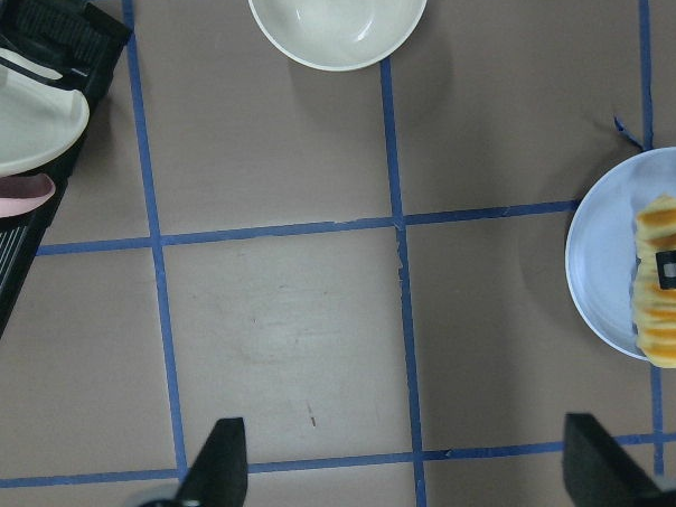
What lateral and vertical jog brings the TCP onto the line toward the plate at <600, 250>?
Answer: 21.5 cm right, then 1.0 cm up
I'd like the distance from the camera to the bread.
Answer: 45.9 cm
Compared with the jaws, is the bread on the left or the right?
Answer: Right
